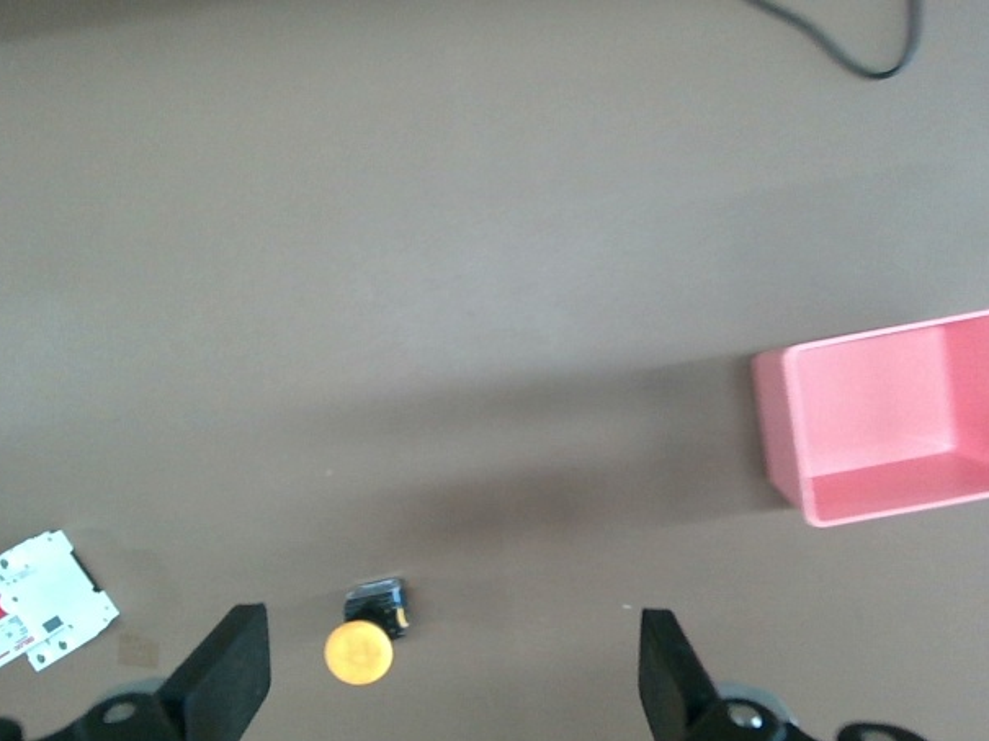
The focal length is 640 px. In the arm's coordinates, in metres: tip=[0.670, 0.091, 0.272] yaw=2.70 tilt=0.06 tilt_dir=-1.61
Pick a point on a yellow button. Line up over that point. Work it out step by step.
Yellow button: at (358, 650)
Going straight down, the gripper lands at: (492, 456)
Offset right in the picture ≈ -0.077 m
Offset up in the picture ≈ -0.102 m
Picture right, in the arm's axes = (cos(yaw), sin(yaw)) = (cos(2.70), sin(2.70)) = (-0.904, 0.427)
Picture up, in the arm's axes = (-sin(yaw), cos(yaw)) = (-0.427, -0.904)
Move = offset right * picture right + offset up * picture up = -0.077 * (-0.904, 0.427) + (-0.102) * (-0.427, -0.904) = (0.113, 0.059) m
New position = tip + move = (0.670, 0.091) + (0.113, 0.059) = (0.783, 0.150) m
Distance to move = sqrt(0.113^2 + 0.059^2) = 0.127 m
Lined up before the move (within 0.02 m)? 0.127 >= 0.02, so no
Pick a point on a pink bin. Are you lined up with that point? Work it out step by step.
Pink bin: at (888, 421)
Going straight down, the gripper lands at: (492, 456)
Offset right in the picture ≈ 0.274 m
Offset up in the picture ≈ 0.021 m
Picture right, in the arm's axes = (cos(yaw), sin(yaw)) = (cos(2.70), sin(2.70)) = (-0.904, 0.427)
Picture up, in the arm's axes = (-sin(yaw), cos(yaw)) = (-0.427, -0.904)
Move = offset right * picture right + offset up * picture up = 0.274 * (-0.904, 0.427) + 0.021 * (-0.427, -0.904) = (-0.257, 0.098) m
New position = tip + move = (0.670, 0.091) + (-0.257, 0.098) = (0.413, 0.189) m
Distance to move = sqrt((-0.257)^2 + 0.098^2) = 0.275 m
Lined up (within 0.02 m)? 0.275 >= 0.02, so no
